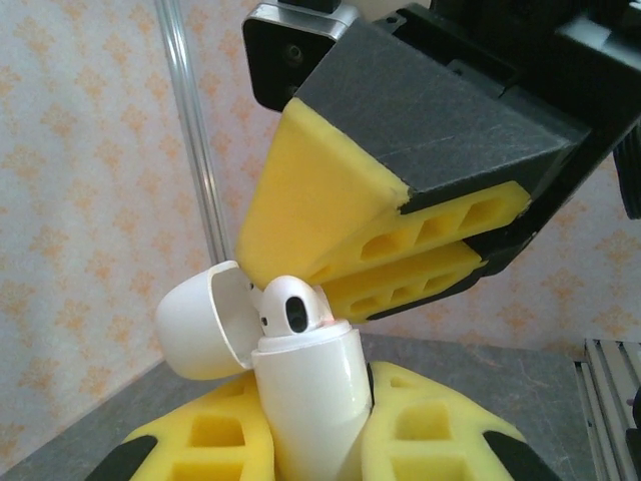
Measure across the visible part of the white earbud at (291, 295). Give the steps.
Real size ~ 1.1 cm
Edges: (287, 275), (299, 332)
Apparent size = sqrt((299 - 287)**2 + (332 - 275)**2) = 58 px
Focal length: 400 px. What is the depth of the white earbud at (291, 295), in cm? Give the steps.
Depth = focal length * real size / apparent size = 400 * 1.1 / 58 = 7.6 cm
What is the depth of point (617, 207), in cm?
58.2
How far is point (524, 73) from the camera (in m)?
0.093
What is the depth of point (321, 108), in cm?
7.9
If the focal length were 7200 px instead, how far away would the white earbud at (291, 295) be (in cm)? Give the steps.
Depth = focal length * real size / apparent size = 7200 * 1.1 / 58 = 136.6 cm
